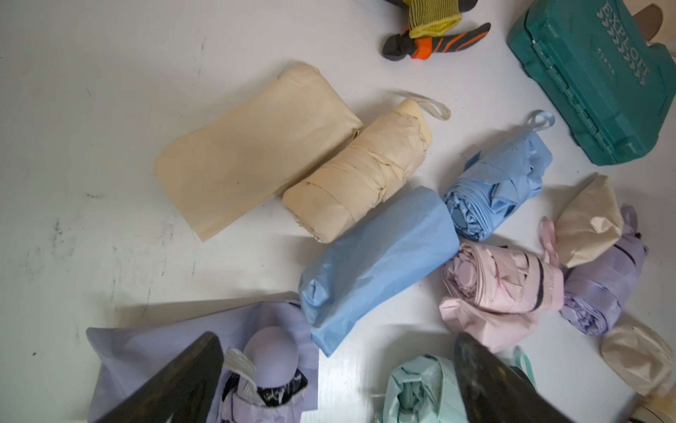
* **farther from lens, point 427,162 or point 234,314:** point 427,162
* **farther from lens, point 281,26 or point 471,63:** point 471,63
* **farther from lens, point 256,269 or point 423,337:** point 423,337
